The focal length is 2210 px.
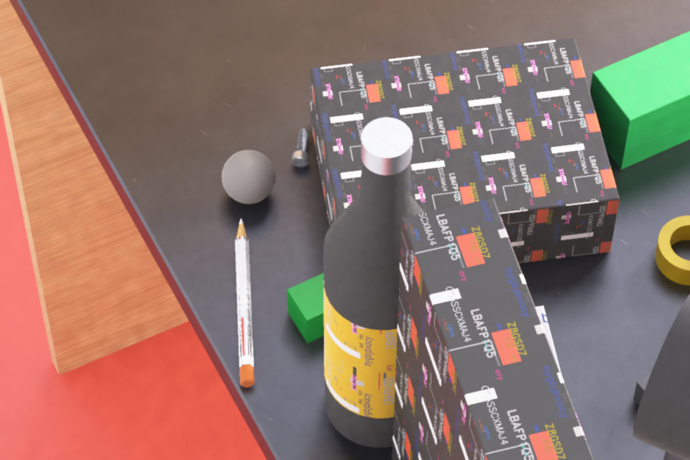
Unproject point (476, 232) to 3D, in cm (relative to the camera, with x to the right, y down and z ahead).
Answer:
(7.6, 0.1, 128.3)

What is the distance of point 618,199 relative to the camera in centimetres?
156.9

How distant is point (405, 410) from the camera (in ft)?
4.68

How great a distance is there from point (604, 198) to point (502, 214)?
0.07 m

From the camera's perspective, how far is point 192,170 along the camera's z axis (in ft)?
5.46

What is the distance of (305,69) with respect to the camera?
1.72m

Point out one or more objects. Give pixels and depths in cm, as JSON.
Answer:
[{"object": "bolt", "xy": [301, 150], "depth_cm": 166.4}, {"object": "pencil", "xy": [244, 308], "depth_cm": 158.3}]

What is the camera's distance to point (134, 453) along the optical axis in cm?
227.5

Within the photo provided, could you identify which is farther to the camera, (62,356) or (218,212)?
(62,356)

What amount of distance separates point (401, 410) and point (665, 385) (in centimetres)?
43.8

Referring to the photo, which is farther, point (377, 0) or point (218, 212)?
point (377, 0)

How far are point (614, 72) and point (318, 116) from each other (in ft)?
0.73

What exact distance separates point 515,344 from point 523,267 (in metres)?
0.38

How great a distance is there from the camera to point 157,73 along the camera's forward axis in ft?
5.64

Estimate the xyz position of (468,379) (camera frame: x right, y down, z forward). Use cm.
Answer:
(6.8, 8.3, 122.5)

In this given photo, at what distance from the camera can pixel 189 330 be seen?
7.748 ft

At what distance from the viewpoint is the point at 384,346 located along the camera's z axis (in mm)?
1421

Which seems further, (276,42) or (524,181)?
(276,42)
